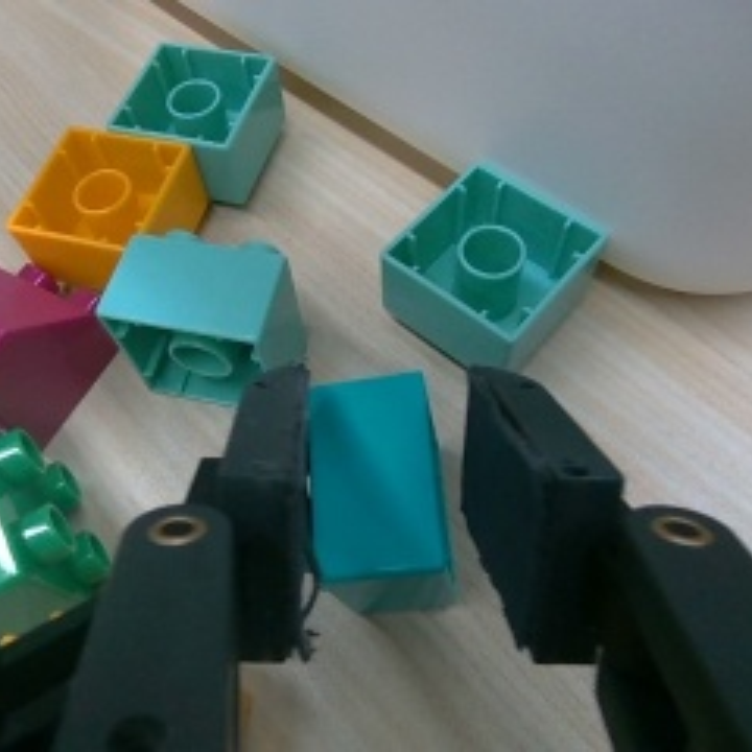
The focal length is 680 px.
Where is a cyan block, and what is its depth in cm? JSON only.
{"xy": [487, 264], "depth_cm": 14.0}
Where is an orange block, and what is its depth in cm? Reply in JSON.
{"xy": [120, 183], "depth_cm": 15.3}
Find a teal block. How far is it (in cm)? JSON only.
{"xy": [377, 480], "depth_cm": 9.2}
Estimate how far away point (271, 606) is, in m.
0.077
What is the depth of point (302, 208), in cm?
16.9
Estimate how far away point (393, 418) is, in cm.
9.6
